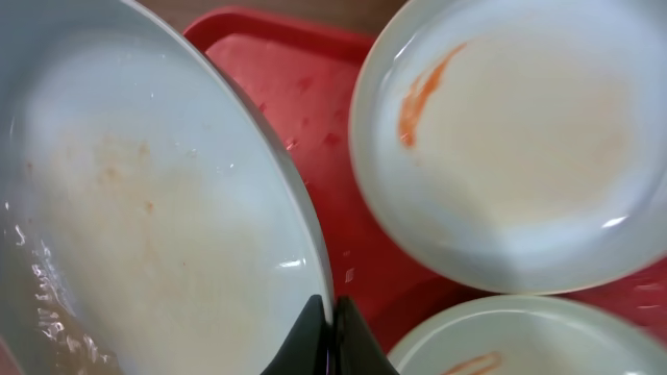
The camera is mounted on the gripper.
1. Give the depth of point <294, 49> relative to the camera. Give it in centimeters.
24.7 cm
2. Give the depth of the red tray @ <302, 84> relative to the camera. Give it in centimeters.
24.5 cm
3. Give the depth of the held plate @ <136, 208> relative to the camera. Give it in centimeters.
11.4 cm
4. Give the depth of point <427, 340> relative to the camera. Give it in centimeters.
21.0 cm
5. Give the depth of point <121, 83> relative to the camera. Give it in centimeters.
10.4 cm
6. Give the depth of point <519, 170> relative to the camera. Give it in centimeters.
20.4 cm
